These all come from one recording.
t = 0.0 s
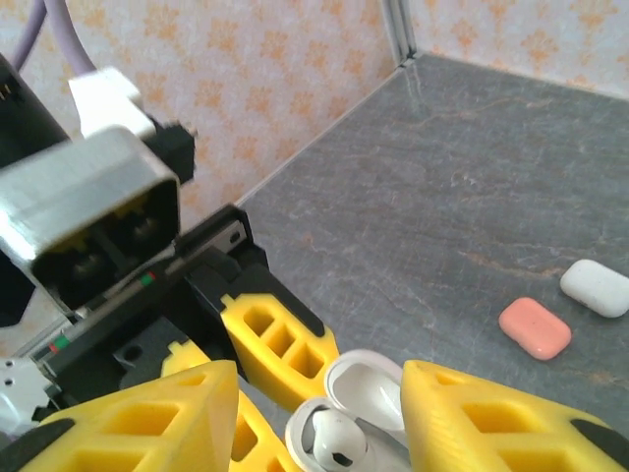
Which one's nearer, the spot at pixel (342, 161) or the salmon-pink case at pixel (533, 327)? The salmon-pink case at pixel (533, 327).
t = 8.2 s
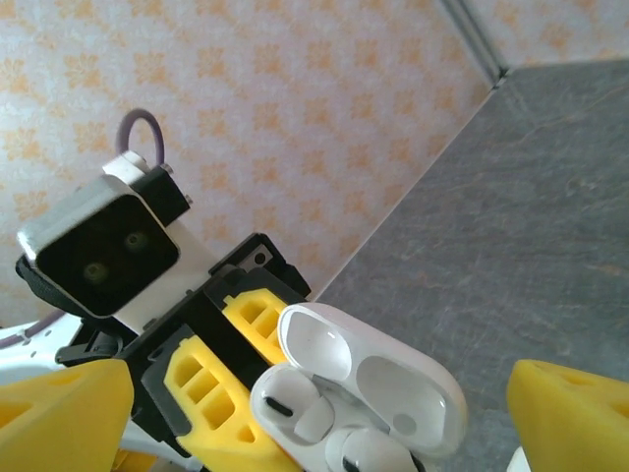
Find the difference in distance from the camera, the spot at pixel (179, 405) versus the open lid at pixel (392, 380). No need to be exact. Roughly 3 centimeters.
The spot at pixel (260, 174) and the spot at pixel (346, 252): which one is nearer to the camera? The spot at pixel (260, 174).
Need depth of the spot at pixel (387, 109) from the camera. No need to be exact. Roughly 76 centimeters.
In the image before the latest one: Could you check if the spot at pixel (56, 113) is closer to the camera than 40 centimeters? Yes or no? No.
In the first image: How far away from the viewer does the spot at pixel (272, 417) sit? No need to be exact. Roughly 43 centimeters.
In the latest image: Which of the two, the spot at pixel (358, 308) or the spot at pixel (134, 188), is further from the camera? The spot at pixel (358, 308).
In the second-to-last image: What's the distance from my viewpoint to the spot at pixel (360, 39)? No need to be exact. Roughly 76 centimeters.
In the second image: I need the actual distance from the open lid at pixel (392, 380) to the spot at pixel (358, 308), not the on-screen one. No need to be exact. Roughly 55 centimeters.
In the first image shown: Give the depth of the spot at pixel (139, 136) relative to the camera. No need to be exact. Roughly 12 centimeters.
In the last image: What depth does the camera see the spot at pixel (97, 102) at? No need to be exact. Roughly 59 centimeters.
